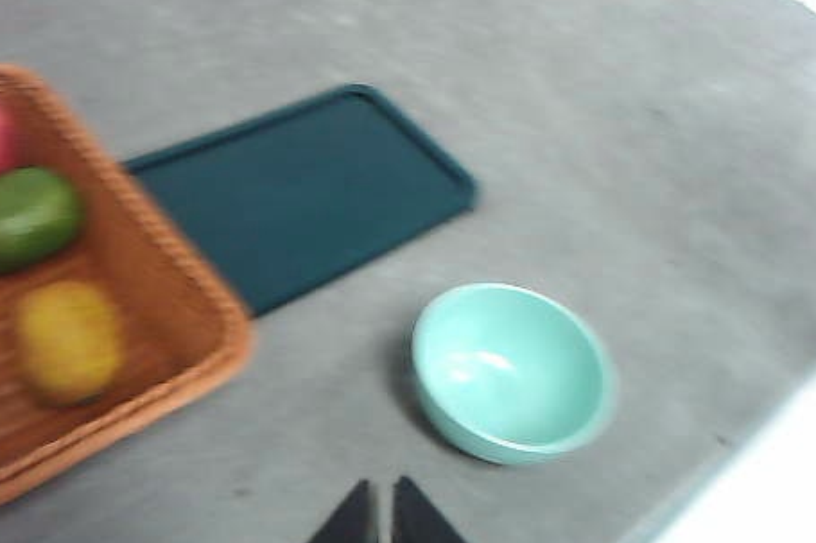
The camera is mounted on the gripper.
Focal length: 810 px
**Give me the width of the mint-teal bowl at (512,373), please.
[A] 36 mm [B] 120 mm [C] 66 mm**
B

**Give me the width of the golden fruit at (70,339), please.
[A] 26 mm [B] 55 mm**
B

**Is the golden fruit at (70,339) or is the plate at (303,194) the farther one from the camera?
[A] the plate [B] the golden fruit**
A

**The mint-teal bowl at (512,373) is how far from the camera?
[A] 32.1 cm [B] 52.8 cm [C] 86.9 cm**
B

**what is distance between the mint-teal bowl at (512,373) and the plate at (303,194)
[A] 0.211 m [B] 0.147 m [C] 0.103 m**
A

